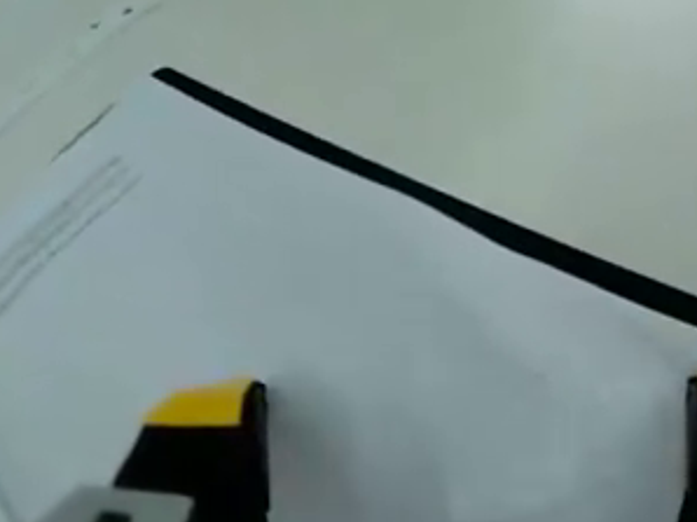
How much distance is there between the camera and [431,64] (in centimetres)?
22.2

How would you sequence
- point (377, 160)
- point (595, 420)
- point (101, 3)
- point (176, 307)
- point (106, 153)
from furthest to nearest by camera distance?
point (101, 3), point (106, 153), point (377, 160), point (176, 307), point (595, 420)

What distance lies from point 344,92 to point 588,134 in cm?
11.3

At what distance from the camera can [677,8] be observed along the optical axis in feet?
0.71

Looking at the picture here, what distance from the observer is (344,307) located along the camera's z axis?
15.0cm

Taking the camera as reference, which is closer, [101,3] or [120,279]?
[120,279]

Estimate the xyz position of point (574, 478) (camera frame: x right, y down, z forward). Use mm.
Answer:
(50, 56, 104)

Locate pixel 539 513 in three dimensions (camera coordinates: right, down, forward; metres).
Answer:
(0.040, 0.063, 0.102)

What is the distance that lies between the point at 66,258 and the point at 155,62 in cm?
15.5

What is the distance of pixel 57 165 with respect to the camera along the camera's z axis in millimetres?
232

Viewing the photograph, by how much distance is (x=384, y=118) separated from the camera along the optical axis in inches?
8.15

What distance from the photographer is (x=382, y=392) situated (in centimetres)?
13.2

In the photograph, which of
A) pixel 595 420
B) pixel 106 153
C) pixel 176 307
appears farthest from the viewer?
pixel 106 153

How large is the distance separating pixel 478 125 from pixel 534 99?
0.098ft

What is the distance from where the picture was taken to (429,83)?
0.21m

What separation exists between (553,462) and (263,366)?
84 mm

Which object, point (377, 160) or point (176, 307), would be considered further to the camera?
point (377, 160)

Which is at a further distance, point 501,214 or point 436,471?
point 501,214

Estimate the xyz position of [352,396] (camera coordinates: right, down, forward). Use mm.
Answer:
(0, 37, 133)

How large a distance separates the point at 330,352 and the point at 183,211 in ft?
0.29

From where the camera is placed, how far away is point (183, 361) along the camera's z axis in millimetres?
152

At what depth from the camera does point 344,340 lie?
0.471ft

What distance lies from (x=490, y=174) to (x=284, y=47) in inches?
5.85
